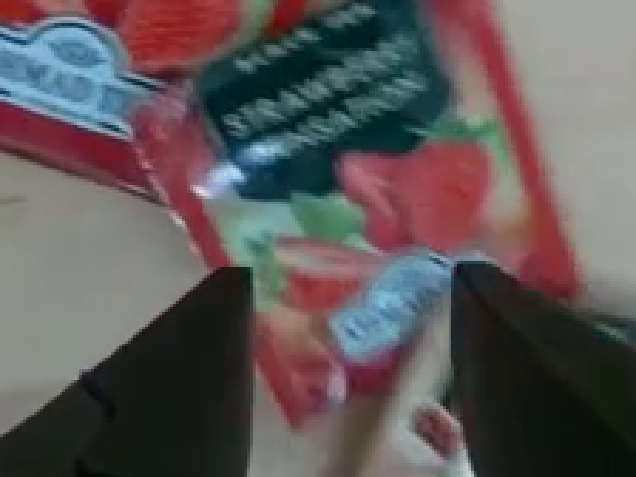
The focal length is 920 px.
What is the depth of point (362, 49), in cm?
16.2
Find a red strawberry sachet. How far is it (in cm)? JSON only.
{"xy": [342, 157], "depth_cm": 17.0}
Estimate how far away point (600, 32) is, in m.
0.169
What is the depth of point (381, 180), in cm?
17.3
